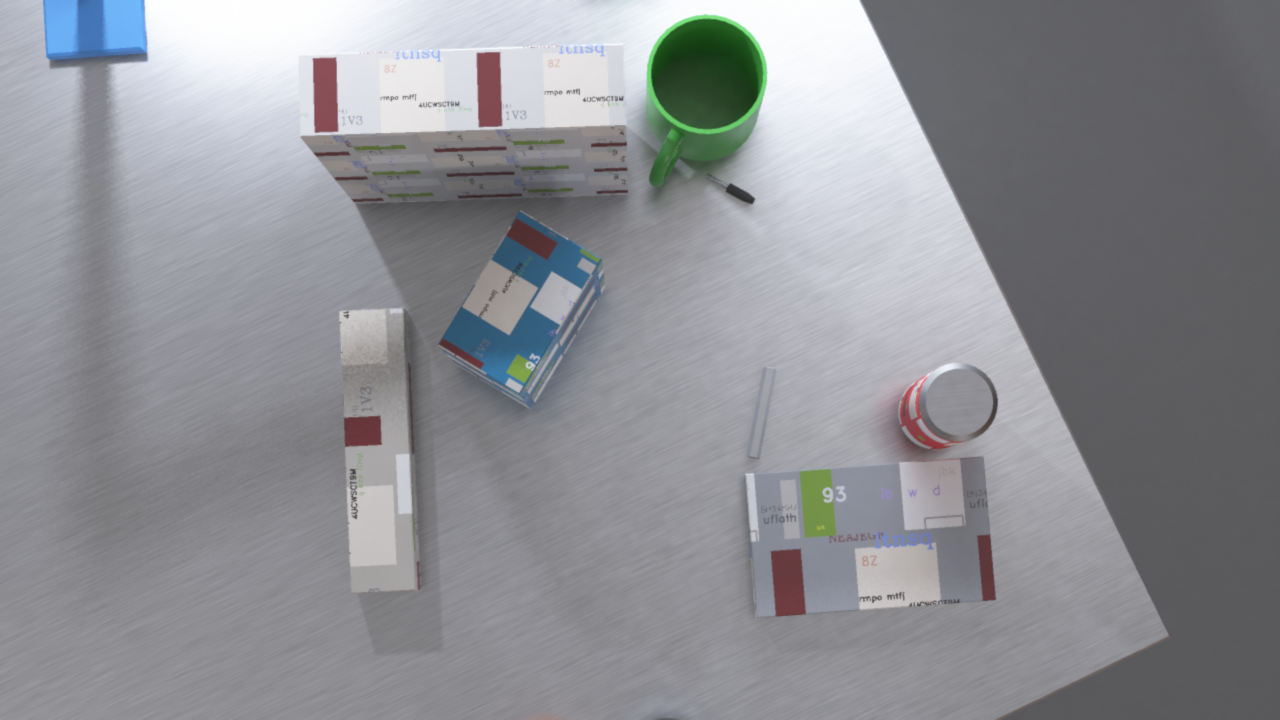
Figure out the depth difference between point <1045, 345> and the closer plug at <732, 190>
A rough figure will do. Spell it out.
Seventy-one centimetres
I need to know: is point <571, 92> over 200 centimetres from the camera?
Nope
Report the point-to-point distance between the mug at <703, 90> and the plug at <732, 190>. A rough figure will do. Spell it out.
Eight centimetres
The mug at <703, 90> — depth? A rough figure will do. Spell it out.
One hundred seventy-three centimetres
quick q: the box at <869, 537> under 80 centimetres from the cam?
Nope
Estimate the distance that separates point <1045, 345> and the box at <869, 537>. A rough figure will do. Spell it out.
Eighty centimetres
